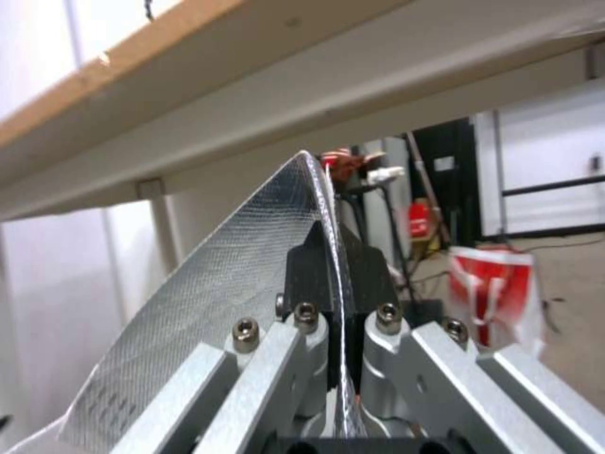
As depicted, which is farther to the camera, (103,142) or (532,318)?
(532,318)

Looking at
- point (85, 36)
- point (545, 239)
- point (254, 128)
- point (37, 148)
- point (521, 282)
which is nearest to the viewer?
point (254, 128)

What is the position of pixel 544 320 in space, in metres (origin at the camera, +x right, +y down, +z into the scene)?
(1.099, 0.297, 1.385)

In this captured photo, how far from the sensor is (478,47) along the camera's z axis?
0.790 ft

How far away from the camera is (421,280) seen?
210.7 centimetres

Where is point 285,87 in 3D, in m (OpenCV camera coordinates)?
(-0.017, -0.109, 0.308)

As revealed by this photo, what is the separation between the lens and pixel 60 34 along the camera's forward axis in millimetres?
1291

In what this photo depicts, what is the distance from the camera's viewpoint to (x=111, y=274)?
54.27 inches

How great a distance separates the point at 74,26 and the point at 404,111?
4.793 ft

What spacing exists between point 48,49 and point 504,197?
3.023m

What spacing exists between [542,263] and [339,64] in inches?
91.55

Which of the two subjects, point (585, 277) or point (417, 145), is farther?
point (417, 145)

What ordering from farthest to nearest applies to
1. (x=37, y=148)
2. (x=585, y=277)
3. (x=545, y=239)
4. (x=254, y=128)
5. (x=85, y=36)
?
(x=545, y=239), (x=585, y=277), (x=85, y=36), (x=37, y=148), (x=254, y=128)

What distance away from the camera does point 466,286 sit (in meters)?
1.225

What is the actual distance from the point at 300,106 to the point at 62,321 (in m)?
1.363

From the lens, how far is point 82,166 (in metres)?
0.481

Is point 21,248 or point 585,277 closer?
point 21,248

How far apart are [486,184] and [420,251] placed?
71.4cm

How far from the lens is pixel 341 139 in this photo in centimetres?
77.8

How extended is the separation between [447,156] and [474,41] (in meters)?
2.643

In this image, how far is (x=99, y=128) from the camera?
39.3 centimetres

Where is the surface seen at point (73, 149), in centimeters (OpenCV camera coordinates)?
(-33.8, -9.2, 44.9)

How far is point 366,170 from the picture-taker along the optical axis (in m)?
1.142
